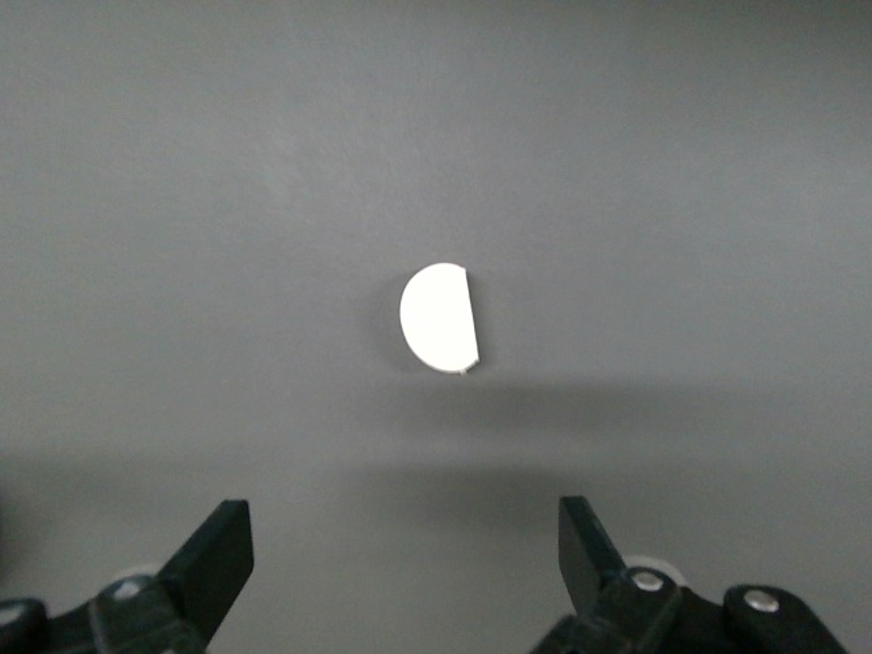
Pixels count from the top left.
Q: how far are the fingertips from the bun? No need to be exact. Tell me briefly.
About 17 centimeters straight-line.
